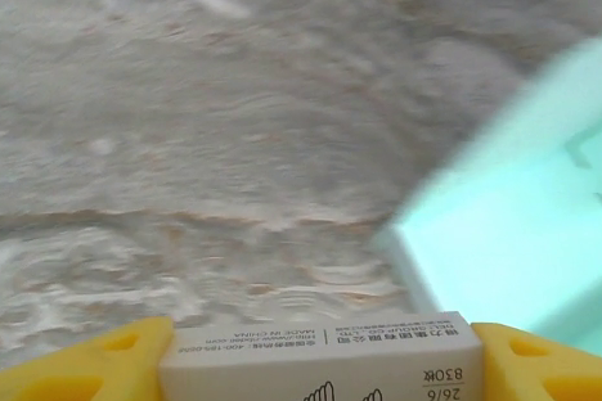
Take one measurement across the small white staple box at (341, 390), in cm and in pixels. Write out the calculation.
Real size ≈ 5.0 cm
Edges: (161, 390), (481, 390)
Size in the image = 481 - 161 = 320 px
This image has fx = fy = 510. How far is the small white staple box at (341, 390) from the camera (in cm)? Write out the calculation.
Distance from the camera = focal length * real size / size in the image = 510 * 5.0 / 320 = 8.0 cm
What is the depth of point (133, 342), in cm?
8.1
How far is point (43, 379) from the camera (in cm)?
7.0
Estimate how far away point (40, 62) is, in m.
0.283
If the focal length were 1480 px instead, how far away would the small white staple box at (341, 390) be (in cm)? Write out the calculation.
Distance from the camera = focal length * real size / size in the image = 1480 * 5.0 / 320 = 23.1 cm
